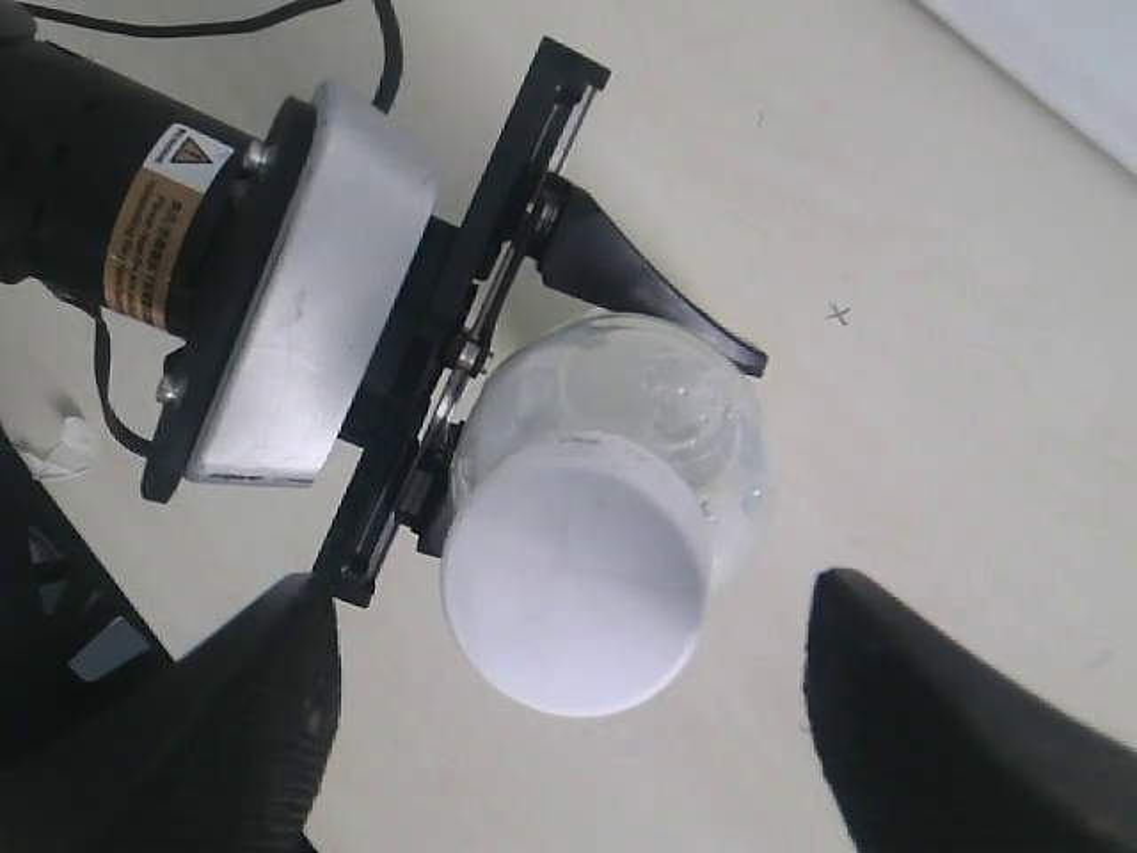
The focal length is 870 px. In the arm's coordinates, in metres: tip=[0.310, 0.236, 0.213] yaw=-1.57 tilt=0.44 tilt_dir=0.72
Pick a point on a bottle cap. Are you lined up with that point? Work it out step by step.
Bottle cap: at (572, 576)
Where the gripper would land: (588, 626)
Gap right in the picture: about -0.002 m
Gap up in the picture: about 0.007 m
Picture right, in the arm's axes = (cos(yaw), sin(yaw)) = (cos(-1.57), sin(-1.57)) = (0.001, -1.000)
Picture up, in the arm's axes = (-sin(yaw), cos(yaw)) = (1.000, 0.001)
Move = gap right * picture right + gap up * picture up = -0.002 * (0.001, -1.000) + 0.007 * (1.000, 0.001) = (0.007, 0.002) m
Goal = tip + move = (0.310, 0.236) + (0.007, 0.002) = (0.317, 0.238) m
Distance to move = sqrt(0.007^2 + 0.002^2) = 0.007 m
Lined up (within 0.02 m)? 0.007 < 0.02, so yes
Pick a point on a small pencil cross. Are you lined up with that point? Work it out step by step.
Small pencil cross: at (841, 317)
Where the gripper would land: (588, 626)
Gap right in the picture: about 0.039 m
Gap up in the picture: about 0.059 m
Picture right, in the arm's axes = (cos(yaw), sin(yaw)) = (cos(-1.57), sin(-1.57)) = (0.001, -1.000)
Picture up, in the arm's axes = (-sin(yaw), cos(yaw)) = (1.000, 0.001)
Move = gap right * picture right + gap up * picture up = 0.039 * (0.001, -1.000) + 0.059 * (1.000, 0.001) = (0.059, -0.039) m
Goal = tip + move = (0.310, 0.236) + (0.059, -0.039) = (0.369, 0.197) m
Distance to move = sqrt(0.059^2 + (-0.039)^2) = 0.071 m
Lined up (within 0.02 m)? 0.071 >= 0.02, so no
